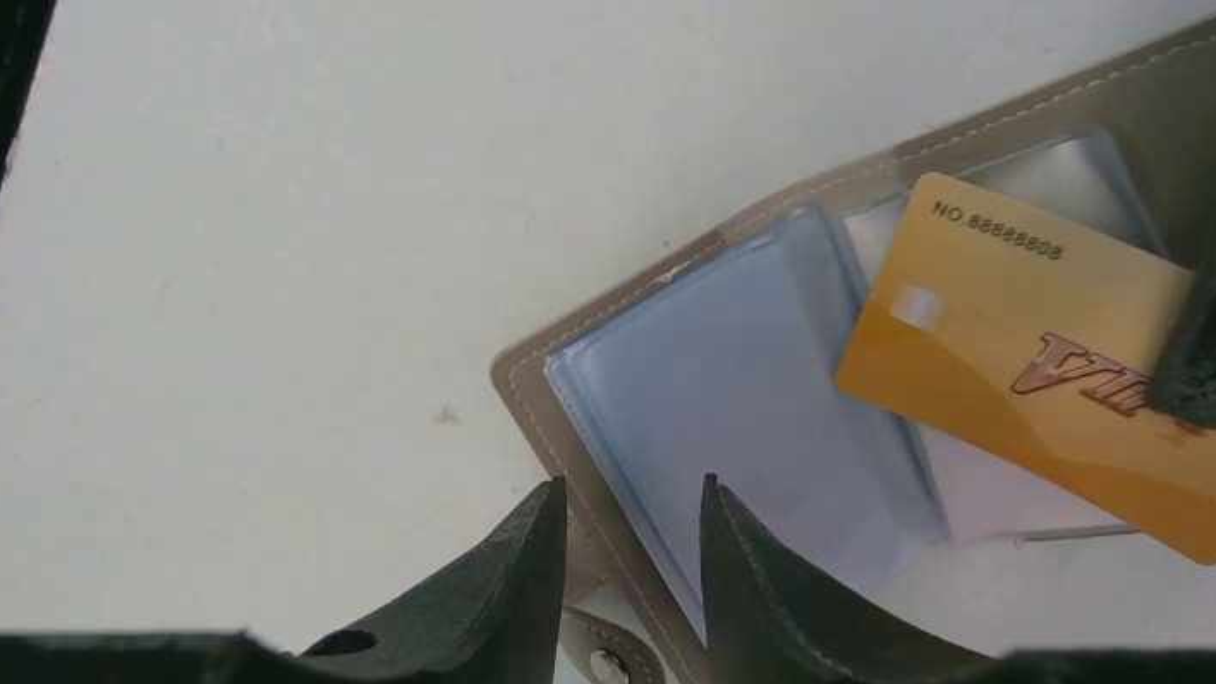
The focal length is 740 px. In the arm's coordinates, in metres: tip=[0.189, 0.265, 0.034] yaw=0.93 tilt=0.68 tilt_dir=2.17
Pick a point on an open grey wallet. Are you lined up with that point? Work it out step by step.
Open grey wallet: at (729, 387)
Spot straight below the gripper: (611, 469)
Error right in the image ≈ 0.026 m
Error up in the image ≈ 0.018 m
Image right, in the arm's axes = (cos(yaw), sin(yaw)) = (cos(0.93), sin(0.93)) = (0.598, 0.802)
Image up, in the arm's axes = (-sin(yaw), cos(yaw)) = (-0.802, 0.598)
Move = error right × image right + error up × image up = 0.026 × (0.598, 0.802) + 0.018 × (-0.802, 0.598) = (0.001, 0.032) m
Target = tip + move = (0.189, 0.265) + (0.001, 0.032) = (0.190, 0.297) m
Distance to move = √(0.001² + 0.032²) = 0.032 m
Lined up (within 0.02 m)? 0.032 ≥ 0.02, so no
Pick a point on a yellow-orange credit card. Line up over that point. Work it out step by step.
Yellow-orange credit card: at (1038, 370)
Spot straight below the gripper: (611, 469)
Error right in the image ≈ 0.078 m
Error up in the image ≈ 0.026 m
Image right, in the arm's axes = (cos(yaw), sin(yaw)) = (cos(0.93), sin(0.93)) = (0.598, 0.802)
Image up, in the arm's axes = (-sin(yaw), cos(yaw)) = (-0.802, 0.598)
Move = error right × image right + error up × image up = 0.078 × (0.598, 0.802) + 0.026 × (-0.802, 0.598) = (0.026, 0.078) m
Target = tip + move = (0.189, 0.265) + (0.026, 0.078) = (0.215, 0.343) m
Distance to move = √(0.026² + 0.078²) = 0.082 m
Lined up to begin with (within 0.02 m)? 0.082 ≥ 0.02, so no
